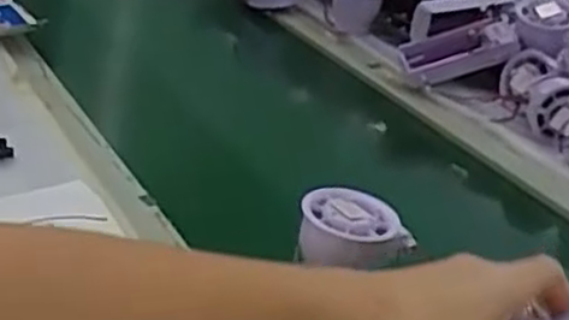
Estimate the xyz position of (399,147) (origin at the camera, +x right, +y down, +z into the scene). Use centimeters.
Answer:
(11.1, -1.3, 86.3)

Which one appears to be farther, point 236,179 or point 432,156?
point 236,179

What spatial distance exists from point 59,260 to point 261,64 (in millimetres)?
756

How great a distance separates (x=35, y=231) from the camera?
0.342 metres

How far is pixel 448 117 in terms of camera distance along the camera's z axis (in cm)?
82.3

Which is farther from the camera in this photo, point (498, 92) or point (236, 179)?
point (236, 179)

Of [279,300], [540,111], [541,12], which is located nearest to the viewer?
[279,300]

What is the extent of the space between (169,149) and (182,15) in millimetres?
203

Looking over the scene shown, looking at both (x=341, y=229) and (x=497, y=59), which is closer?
(x=341, y=229)

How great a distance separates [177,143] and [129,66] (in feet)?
0.435

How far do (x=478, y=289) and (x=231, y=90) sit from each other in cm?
75.9

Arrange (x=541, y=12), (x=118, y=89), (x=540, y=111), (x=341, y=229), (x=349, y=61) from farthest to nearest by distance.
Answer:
1. (x=118, y=89)
2. (x=349, y=61)
3. (x=541, y=12)
4. (x=540, y=111)
5. (x=341, y=229)

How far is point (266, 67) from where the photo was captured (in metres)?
1.080

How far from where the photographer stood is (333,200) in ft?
1.763

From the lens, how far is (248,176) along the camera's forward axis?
1199 mm

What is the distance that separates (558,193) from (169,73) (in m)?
0.549

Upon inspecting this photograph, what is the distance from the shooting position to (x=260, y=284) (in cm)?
36.7

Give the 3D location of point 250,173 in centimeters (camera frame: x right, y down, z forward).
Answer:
(-4.7, 1.9, 119.3)

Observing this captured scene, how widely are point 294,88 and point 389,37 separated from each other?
7.13 inches

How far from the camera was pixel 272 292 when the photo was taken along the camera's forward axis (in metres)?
0.367

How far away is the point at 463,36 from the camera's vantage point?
2.778 feet

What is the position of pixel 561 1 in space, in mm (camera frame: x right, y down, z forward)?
(262, -151, 858)

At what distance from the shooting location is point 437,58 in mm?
853
